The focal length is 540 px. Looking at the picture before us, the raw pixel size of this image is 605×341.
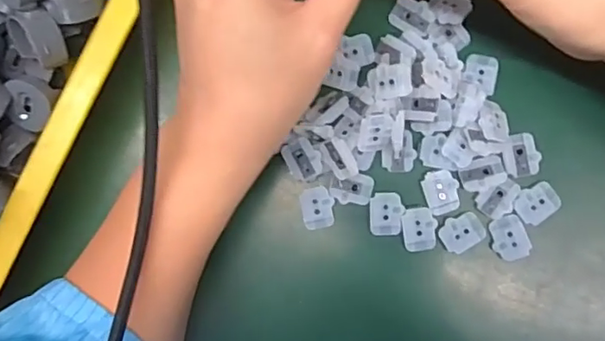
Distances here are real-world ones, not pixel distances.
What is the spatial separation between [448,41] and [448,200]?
8.1cm

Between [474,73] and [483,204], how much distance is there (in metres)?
0.066

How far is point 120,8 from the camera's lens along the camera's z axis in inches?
10.03

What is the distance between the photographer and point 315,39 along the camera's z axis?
21.5 centimetres

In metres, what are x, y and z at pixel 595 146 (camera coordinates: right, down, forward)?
(0.147, -0.012, 0.271)

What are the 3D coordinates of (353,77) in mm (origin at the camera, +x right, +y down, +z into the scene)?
(26, -47, 272)

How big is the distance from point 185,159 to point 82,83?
0.248ft

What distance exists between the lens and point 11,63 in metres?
0.278

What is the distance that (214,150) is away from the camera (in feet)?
0.717

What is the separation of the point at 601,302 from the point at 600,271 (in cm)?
1.5

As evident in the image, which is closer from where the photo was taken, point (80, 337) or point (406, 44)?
point (80, 337)

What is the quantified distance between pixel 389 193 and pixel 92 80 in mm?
156

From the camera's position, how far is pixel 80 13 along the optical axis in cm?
25.3

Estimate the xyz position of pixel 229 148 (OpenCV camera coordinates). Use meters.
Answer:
(-0.029, -0.009, 0.217)

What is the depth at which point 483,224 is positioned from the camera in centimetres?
27.2

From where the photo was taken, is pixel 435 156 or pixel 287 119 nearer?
pixel 287 119

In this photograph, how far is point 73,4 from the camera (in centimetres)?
25.0

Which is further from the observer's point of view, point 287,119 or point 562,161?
point 562,161

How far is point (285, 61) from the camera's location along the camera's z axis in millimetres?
210

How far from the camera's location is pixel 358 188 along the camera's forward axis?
10.86 inches
